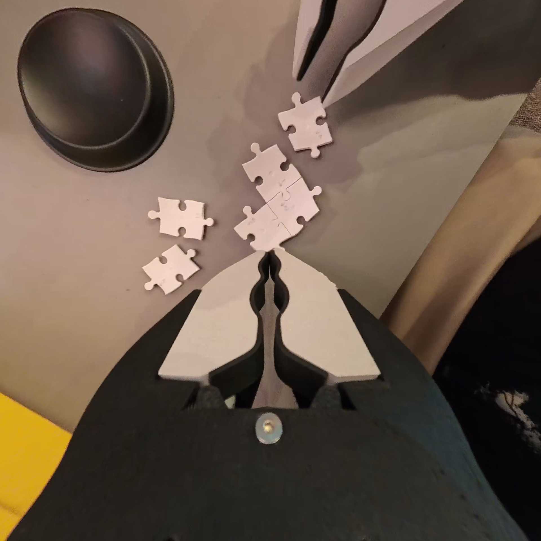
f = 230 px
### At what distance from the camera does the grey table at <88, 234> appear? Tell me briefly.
It's roughly 154 millimetres from the lens.

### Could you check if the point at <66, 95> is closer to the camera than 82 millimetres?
no

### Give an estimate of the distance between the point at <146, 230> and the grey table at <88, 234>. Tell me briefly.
Looks like 39 millimetres.

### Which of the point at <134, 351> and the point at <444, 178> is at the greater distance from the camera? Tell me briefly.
I'd go with the point at <444, 178>.

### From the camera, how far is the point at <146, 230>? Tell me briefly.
The depth is 154 millimetres.

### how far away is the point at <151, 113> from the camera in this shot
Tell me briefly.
Estimated at 137 millimetres.

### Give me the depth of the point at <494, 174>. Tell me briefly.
Its depth is about 166 millimetres.

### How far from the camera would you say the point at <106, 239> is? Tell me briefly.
I'd estimate 154 millimetres.

